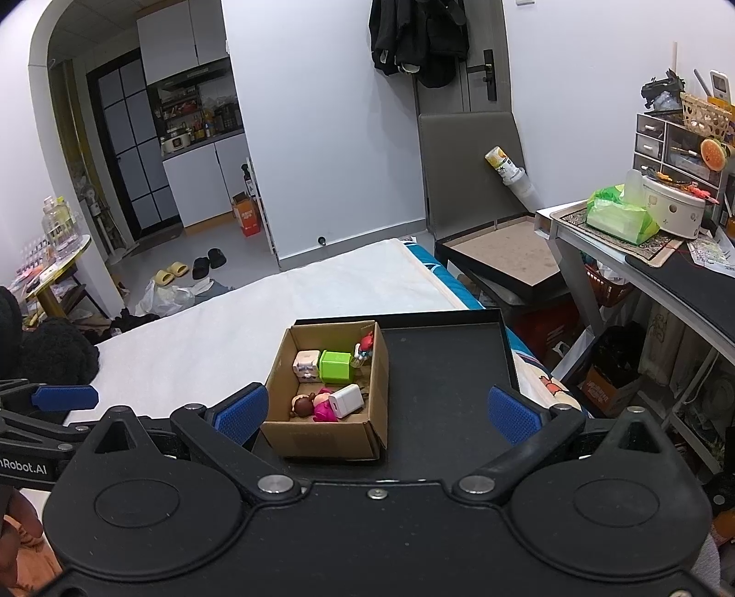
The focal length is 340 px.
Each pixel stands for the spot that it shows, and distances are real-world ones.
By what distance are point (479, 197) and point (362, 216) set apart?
984 millimetres

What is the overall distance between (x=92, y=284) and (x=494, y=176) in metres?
2.096

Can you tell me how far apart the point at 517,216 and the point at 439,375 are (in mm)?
761

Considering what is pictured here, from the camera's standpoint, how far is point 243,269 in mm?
1999

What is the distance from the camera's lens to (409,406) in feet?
1.733

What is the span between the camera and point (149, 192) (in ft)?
9.125

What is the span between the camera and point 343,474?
17.55 inches

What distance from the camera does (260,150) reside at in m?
1.550

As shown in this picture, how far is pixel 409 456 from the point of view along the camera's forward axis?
1.499ft

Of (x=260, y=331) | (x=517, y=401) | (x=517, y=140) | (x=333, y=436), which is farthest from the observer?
(x=517, y=140)

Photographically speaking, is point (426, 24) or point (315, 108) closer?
point (426, 24)

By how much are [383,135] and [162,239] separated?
2364mm

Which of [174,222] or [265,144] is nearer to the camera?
[265,144]

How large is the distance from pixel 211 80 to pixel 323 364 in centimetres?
318.4

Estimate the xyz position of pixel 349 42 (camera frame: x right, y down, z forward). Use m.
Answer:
(-0.140, -1.324, 1.368)

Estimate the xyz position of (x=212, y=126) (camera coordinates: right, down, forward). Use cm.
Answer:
(-149.0, -160.8, 254.0)

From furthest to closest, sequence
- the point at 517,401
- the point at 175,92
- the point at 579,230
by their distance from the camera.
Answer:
the point at 175,92 > the point at 579,230 > the point at 517,401

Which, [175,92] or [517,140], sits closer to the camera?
[517,140]

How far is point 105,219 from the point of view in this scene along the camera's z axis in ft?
8.309

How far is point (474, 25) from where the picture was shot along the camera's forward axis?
976mm

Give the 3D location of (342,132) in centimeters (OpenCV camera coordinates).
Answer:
(-18.6, -89.9, 163.5)

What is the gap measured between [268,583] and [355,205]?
1950 mm

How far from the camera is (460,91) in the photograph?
126.7cm
